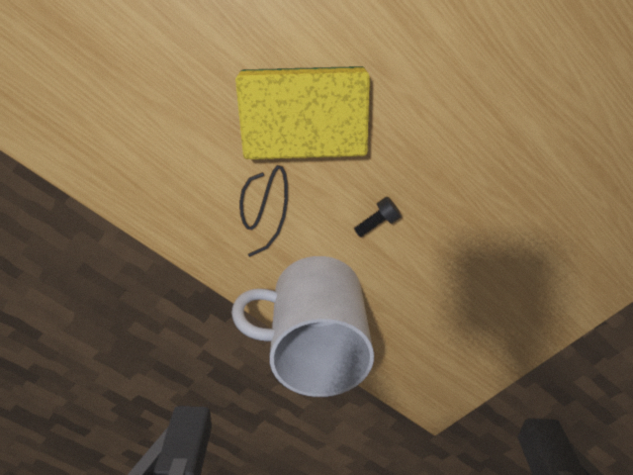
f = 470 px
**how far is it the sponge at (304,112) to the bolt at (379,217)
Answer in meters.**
About 0.114 m apart.

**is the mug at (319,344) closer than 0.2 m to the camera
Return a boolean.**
false

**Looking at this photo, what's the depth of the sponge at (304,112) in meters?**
I'd estimate 0.351 m.

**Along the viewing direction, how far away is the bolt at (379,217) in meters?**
Depth: 0.409 m.

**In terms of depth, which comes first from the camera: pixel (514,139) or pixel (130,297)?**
Going with pixel (514,139).

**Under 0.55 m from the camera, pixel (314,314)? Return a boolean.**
true

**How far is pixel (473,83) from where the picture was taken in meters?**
I'd say 0.372 m.

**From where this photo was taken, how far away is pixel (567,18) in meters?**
I'd estimate 0.351 m.

